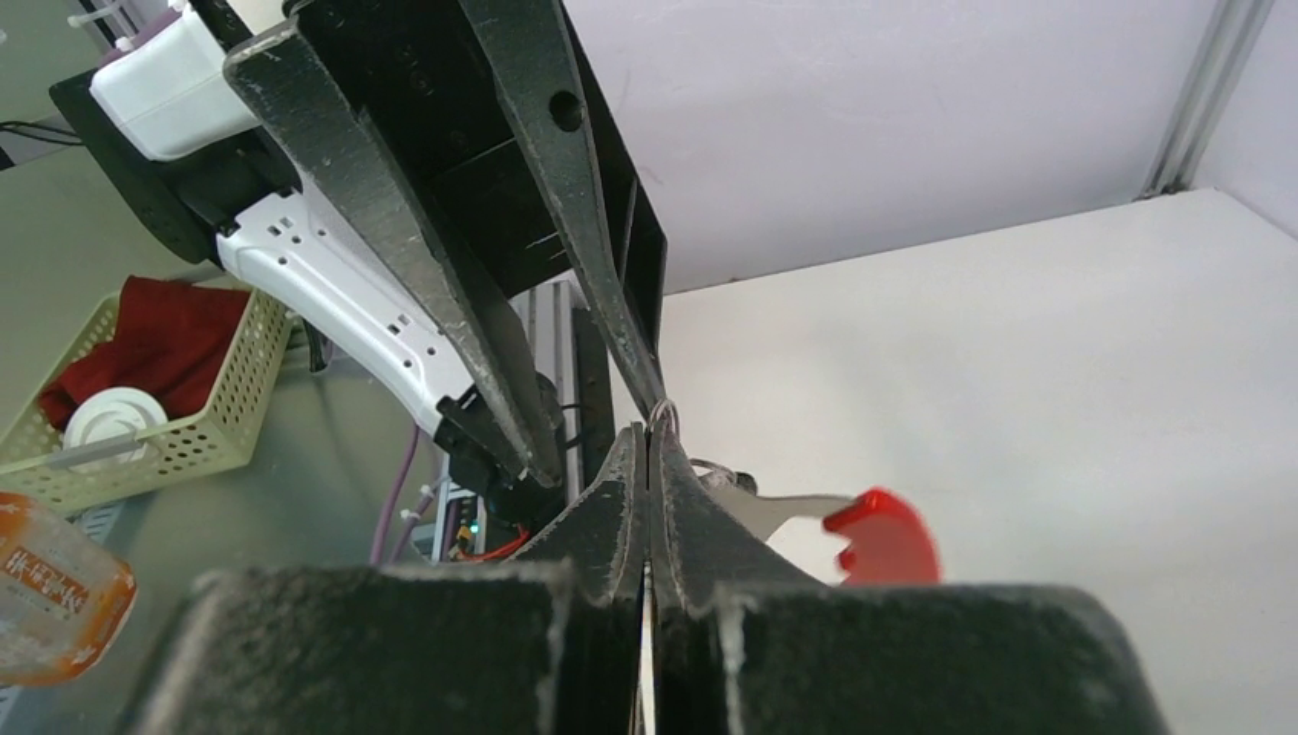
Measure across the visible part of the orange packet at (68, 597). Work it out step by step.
Real span ≈ 12.0 cm
Opposite edges: (68, 522), (68, 680)
Apparent span = 680 - 522 = 158 px
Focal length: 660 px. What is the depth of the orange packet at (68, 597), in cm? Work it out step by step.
Distance = focal length · real span / apparent span = 660 · 12.0 / 158 = 50.1 cm
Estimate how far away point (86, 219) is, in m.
0.770
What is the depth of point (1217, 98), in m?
0.696
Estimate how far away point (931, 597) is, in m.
0.033
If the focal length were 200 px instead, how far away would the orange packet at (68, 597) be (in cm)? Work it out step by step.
Distance = focal length · real span / apparent span = 200 · 12.0 / 158 = 15.2 cm
